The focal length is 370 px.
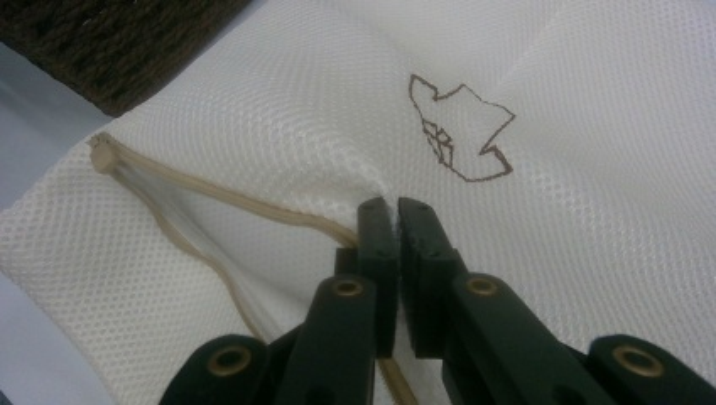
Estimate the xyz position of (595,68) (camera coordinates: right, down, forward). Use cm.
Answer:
(14.3, -8.1, 21.9)

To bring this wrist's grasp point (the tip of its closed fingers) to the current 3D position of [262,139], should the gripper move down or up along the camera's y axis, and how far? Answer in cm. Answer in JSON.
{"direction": "up", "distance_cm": 2.6}

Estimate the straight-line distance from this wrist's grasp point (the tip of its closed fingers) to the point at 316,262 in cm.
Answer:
3.1

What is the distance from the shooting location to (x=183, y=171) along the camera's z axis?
126mm

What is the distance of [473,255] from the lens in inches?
6.89

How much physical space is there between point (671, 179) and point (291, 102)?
20.6 cm

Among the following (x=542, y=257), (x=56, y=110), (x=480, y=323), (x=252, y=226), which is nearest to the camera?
(x=480, y=323)

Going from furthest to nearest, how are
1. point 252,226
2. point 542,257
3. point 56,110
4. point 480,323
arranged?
point 56,110 → point 542,257 → point 252,226 → point 480,323

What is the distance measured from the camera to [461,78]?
0.738ft

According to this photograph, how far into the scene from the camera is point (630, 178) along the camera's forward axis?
19.9 cm

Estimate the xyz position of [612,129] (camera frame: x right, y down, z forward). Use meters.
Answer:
(0.147, -0.042, 0.210)

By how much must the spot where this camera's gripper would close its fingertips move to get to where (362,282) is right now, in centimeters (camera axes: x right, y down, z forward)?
(-0.8, 0.9, -4.0)

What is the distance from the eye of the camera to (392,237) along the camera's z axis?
0.09m

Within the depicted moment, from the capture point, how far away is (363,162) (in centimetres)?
11.1

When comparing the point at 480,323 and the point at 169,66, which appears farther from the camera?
the point at 169,66

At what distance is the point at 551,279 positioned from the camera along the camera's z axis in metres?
0.17

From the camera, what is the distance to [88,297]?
0.14 metres

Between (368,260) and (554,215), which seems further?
(554,215)

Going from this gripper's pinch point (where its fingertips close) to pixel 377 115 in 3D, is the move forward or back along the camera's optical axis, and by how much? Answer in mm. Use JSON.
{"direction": "forward", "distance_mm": 60}

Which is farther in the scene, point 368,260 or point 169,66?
point 169,66

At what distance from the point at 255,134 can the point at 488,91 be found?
160 millimetres

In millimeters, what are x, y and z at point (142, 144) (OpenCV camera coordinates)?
(-77, -21, 132)

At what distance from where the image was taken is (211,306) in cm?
16.0

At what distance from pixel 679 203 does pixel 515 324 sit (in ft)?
0.64

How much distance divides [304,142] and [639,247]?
0.17m

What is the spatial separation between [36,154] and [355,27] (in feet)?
0.69

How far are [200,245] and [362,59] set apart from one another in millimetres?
117
